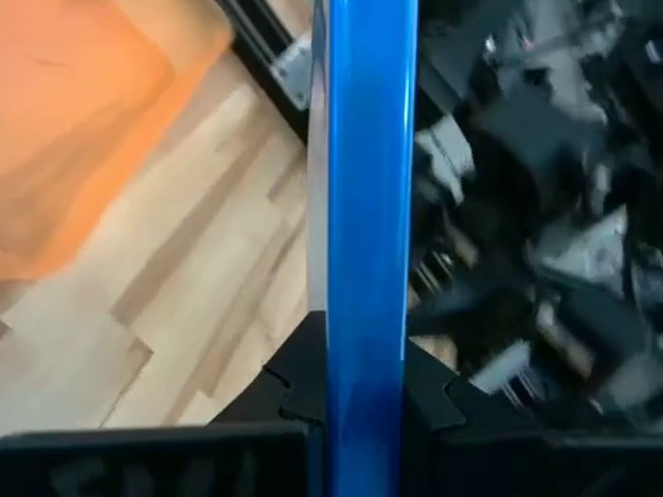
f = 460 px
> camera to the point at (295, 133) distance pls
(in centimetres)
49.6
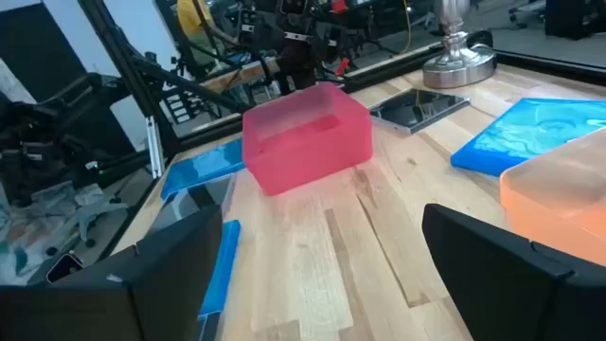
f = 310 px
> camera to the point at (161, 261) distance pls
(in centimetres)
6.6
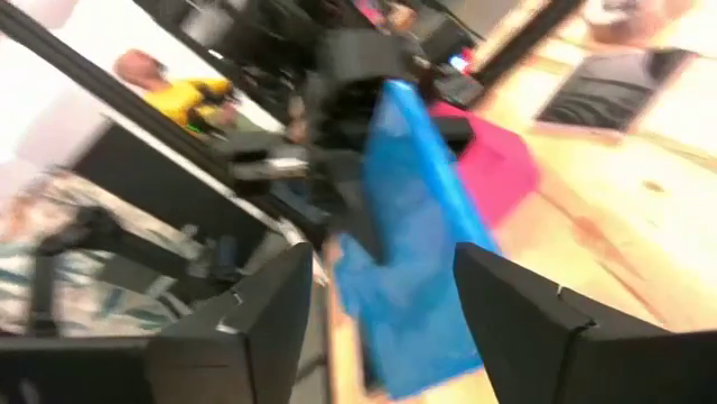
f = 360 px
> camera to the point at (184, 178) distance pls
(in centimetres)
320.3
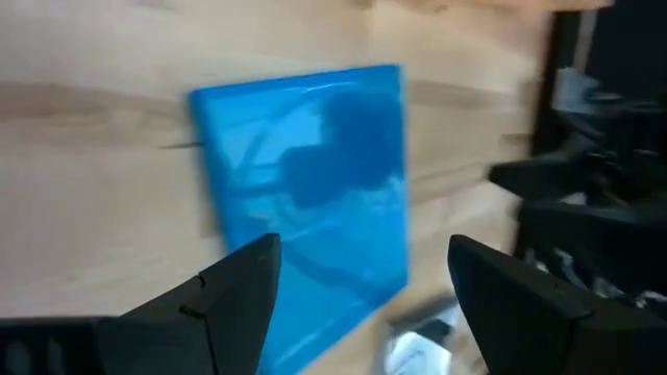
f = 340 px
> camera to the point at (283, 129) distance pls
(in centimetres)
17.5
